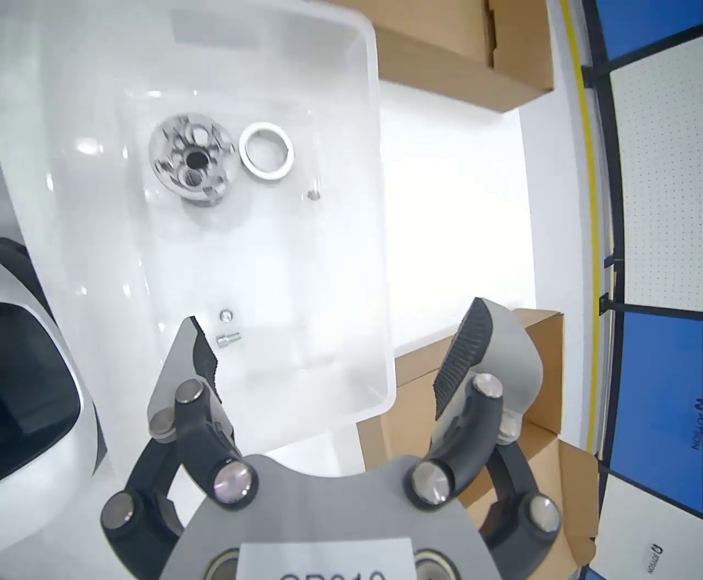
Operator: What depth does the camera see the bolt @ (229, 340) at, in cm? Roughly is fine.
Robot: It's roughly 25 cm from the lens.
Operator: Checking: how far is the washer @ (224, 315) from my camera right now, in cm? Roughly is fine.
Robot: Somewhere near 25 cm.
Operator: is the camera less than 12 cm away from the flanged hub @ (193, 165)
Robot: No
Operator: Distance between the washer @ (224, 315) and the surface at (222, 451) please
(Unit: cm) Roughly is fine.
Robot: roughly 20 cm
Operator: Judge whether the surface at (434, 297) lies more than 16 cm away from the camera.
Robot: Yes
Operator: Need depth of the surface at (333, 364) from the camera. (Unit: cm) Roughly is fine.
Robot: 29 cm or so.
